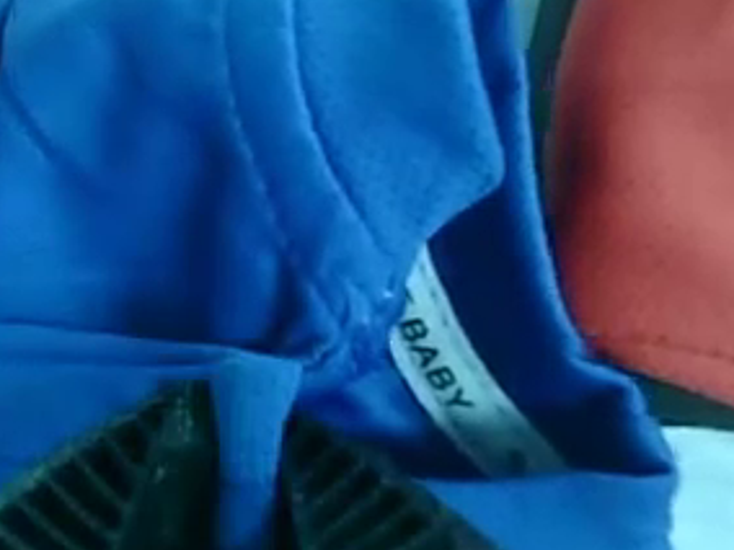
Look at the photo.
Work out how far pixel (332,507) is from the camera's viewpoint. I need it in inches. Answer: 4.4 inches
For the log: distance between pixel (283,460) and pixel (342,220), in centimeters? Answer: 2.6 centimeters
